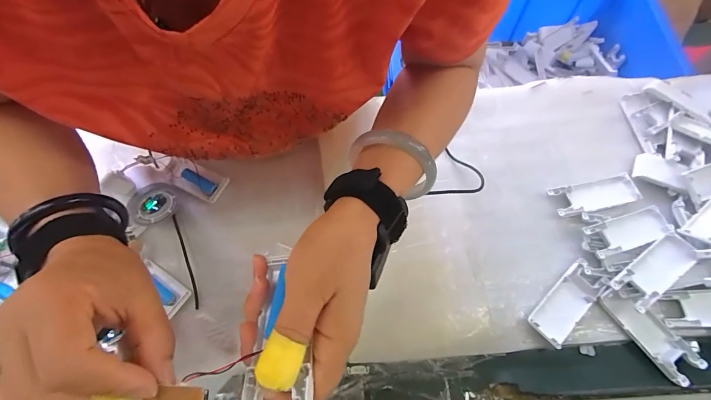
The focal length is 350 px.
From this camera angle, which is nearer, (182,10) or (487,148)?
(182,10)

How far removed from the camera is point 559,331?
1.223ft

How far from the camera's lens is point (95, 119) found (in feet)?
0.81

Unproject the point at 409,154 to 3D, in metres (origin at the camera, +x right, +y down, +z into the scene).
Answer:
(0.041, -0.034, 0.265)

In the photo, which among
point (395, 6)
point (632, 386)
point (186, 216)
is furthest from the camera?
point (186, 216)

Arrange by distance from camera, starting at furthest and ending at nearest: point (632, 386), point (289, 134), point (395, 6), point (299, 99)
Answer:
1. point (632, 386)
2. point (289, 134)
3. point (299, 99)
4. point (395, 6)

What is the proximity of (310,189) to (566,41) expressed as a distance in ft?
2.50

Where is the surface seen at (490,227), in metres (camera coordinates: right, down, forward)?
(0.168, 0.034, 0.432)

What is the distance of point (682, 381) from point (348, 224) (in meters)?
0.40

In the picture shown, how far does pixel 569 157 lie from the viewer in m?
0.48

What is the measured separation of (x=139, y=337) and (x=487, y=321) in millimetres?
333

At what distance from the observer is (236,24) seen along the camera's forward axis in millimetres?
193

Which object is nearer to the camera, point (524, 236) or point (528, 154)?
point (524, 236)

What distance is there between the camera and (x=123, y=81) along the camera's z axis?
23.8 centimetres

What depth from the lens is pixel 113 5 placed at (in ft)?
0.61

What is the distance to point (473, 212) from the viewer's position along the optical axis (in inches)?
17.36

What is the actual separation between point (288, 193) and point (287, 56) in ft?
0.80

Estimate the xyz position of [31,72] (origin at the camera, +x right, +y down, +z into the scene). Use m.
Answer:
(-0.196, -0.077, 0.211)

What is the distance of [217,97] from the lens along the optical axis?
0.802 feet

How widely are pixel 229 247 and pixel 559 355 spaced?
0.40m

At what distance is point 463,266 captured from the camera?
412 mm

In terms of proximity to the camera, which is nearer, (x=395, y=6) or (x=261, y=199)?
(x=395, y=6)

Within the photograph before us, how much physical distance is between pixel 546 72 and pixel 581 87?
35.6cm
